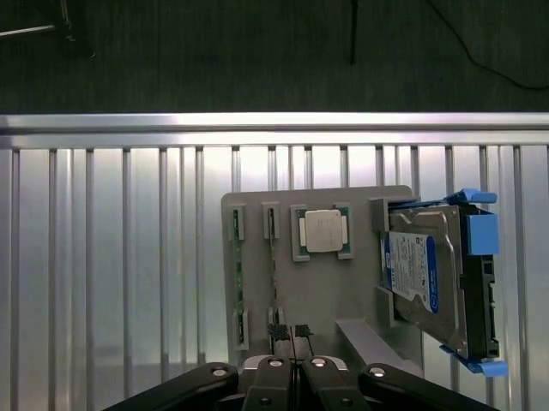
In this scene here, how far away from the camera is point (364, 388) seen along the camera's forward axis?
10.5 cm

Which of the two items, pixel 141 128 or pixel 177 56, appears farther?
pixel 177 56

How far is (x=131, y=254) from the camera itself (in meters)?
0.360

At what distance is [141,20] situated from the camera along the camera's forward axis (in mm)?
1239

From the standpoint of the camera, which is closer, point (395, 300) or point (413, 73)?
point (395, 300)

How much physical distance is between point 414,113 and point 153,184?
30.2cm

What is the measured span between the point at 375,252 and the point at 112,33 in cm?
131.6

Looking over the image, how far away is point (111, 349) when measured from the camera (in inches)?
13.98

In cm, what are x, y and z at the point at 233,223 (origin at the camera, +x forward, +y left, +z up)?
(33.7, 4.0, -1.4)

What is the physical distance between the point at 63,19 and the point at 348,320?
1.272 meters

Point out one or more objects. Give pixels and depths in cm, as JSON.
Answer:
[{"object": "gray holder", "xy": [343, 286], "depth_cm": 36.0}, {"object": "grey tray", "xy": [361, 286], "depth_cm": 36.1}]

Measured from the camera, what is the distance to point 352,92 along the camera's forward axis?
4.125 ft

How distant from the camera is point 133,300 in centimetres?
35.8

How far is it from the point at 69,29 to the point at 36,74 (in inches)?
9.45

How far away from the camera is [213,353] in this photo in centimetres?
35.7

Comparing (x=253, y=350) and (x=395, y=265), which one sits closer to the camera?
(x=395, y=265)

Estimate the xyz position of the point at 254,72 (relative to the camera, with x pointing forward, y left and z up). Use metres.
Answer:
(1.241, 0.072, 0.507)

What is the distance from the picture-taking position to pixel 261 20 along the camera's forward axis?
1.256 meters
